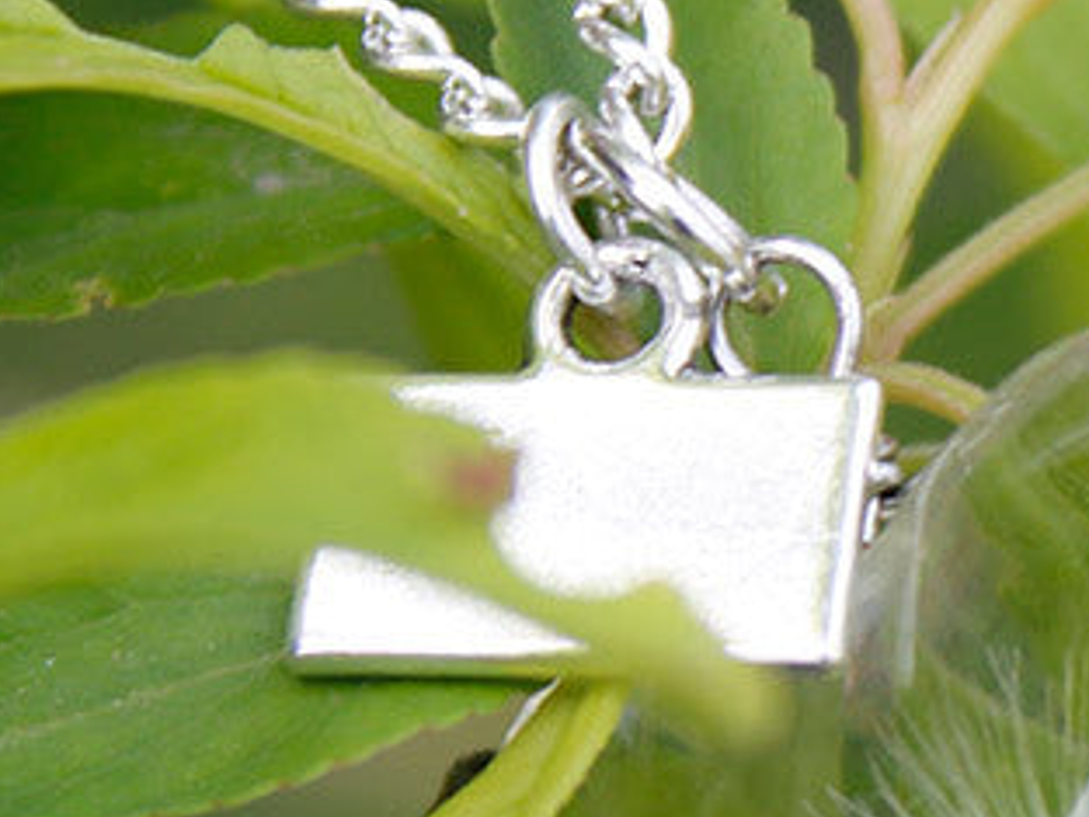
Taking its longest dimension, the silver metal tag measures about 1.3 cm.
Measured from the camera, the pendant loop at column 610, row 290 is 10.1 cm away.
